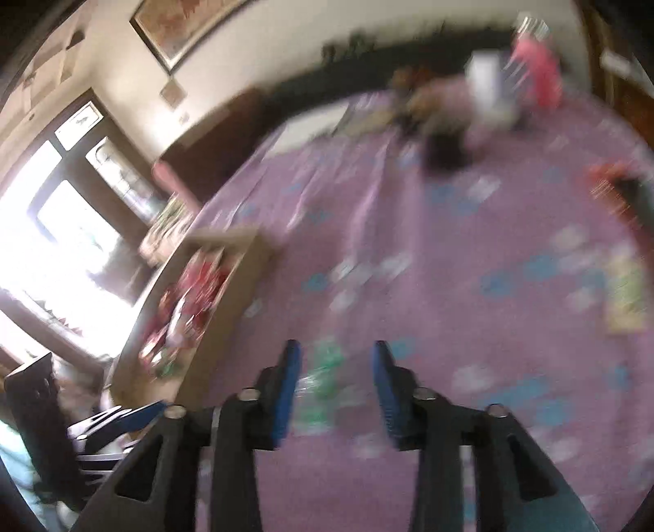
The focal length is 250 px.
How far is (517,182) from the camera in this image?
20.6cm

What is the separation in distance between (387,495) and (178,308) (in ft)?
1.018

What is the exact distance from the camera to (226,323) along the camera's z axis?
9.89 inches

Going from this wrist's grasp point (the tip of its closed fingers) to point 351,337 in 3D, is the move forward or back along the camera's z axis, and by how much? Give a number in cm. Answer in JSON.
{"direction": "forward", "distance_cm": 6.9}

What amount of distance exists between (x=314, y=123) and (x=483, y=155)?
18.35 inches

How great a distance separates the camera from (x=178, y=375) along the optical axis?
24.6cm

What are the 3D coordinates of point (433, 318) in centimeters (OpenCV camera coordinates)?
(7.5, 2.8, 17.8)

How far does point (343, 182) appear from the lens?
331mm

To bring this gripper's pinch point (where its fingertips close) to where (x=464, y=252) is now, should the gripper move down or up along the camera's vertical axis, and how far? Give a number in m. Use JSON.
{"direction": "up", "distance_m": 0.062}

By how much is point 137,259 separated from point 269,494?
333.7 cm

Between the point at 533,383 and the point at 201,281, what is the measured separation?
377 mm

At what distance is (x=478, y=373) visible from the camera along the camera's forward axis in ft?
0.463

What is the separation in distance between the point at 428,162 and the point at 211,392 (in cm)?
34.0

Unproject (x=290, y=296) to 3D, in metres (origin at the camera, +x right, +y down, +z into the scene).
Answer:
(-0.044, 0.014, 0.250)

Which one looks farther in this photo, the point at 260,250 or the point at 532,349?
the point at 260,250

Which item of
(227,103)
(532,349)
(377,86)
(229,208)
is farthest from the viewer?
(227,103)

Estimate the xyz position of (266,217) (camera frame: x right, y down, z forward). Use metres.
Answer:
(-0.100, -0.097, 0.361)

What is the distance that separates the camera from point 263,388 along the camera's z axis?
0.084m

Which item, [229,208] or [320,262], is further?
[229,208]

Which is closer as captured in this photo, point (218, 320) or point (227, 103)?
point (218, 320)

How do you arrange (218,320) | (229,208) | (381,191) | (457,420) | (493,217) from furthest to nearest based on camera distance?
(229,208), (381,191), (218,320), (493,217), (457,420)

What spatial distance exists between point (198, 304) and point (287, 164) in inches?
13.15

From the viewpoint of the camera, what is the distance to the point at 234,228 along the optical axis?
15.12 inches

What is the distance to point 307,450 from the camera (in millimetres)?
155

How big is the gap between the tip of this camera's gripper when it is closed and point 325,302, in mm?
101

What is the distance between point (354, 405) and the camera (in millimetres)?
165

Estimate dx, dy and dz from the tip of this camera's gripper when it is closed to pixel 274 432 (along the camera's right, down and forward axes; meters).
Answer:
(-0.020, 0.011, -0.061)
